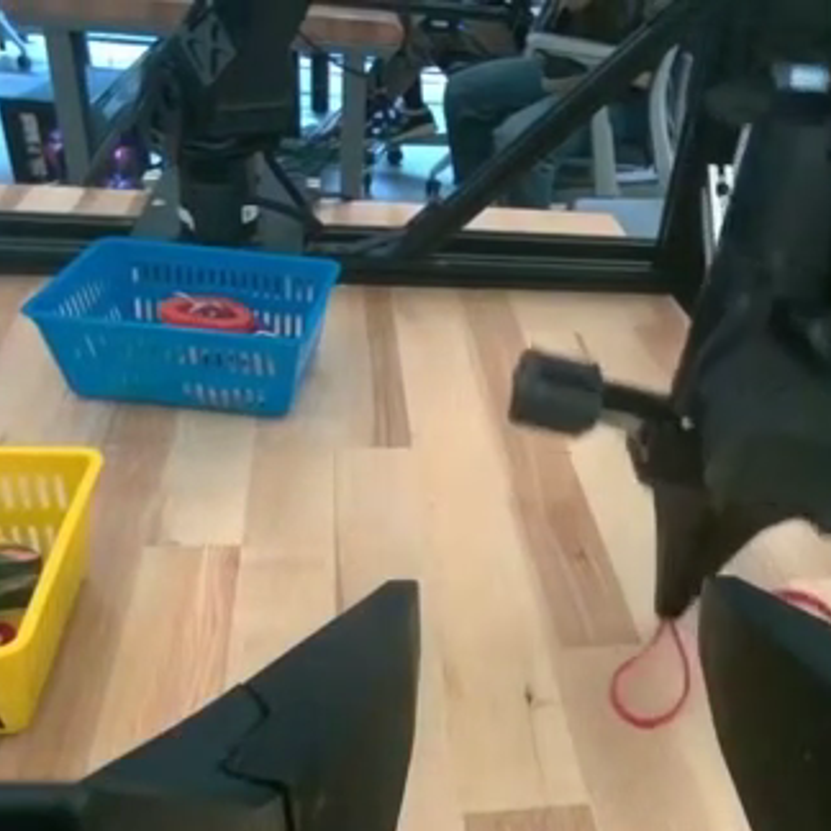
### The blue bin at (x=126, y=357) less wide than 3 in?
No.

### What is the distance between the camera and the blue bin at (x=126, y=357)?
It's about 0.454 m away.

